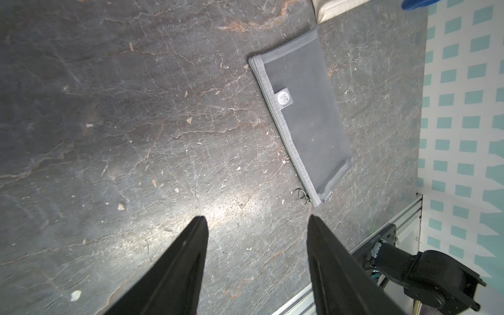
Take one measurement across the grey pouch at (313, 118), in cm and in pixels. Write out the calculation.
Physical span: about 22.2 cm
Opposite edges: (282, 45), (340, 179)
Span in pixels = sqrt((340 - 282)^2 + (179 - 45)^2) = 146 px
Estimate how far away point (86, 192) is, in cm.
14.4
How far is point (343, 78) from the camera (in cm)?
30.6
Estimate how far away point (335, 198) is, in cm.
32.4
